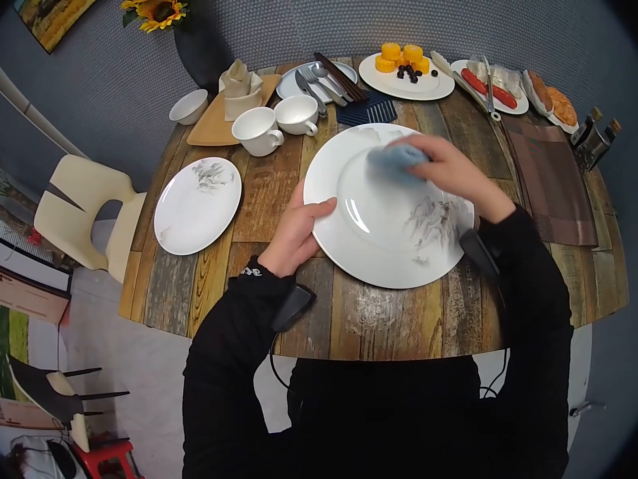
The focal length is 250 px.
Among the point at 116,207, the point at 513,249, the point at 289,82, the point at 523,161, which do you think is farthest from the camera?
the point at 116,207

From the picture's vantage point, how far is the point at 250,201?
40.0 centimetres

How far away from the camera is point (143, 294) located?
1.212ft

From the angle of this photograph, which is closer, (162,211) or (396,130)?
(396,130)

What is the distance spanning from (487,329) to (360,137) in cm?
34.4

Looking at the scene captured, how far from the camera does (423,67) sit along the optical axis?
43.9 centimetres

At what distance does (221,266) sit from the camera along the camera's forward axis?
36.7cm

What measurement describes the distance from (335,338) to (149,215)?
44.2cm

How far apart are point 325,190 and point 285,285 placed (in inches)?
5.59

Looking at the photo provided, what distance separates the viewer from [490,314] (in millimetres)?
277

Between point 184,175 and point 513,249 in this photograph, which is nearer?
point 513,249

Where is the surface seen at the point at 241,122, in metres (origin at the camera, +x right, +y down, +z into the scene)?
(-0.134, -0.206, 0.383)

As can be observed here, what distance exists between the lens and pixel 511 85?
1.266ft

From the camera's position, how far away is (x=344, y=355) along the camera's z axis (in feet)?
0.966

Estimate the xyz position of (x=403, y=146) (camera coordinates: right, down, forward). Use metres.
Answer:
(0.096, -0.105, 0.253)

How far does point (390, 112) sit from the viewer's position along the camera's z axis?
42.5 centimetres

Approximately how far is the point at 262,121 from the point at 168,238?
26.6cm

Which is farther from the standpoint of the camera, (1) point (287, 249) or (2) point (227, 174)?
(2) point (227, 174)

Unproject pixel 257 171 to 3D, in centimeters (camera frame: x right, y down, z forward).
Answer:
(-10.9, -12.2, 42.0)

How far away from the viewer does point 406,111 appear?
1.391ft

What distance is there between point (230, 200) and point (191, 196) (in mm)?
91

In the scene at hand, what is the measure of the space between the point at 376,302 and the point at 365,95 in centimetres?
38.0

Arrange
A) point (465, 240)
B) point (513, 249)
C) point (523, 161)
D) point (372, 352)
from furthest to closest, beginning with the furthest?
point (523, 161)
point (372, 352)
point (465, 240)
point (513, 249)
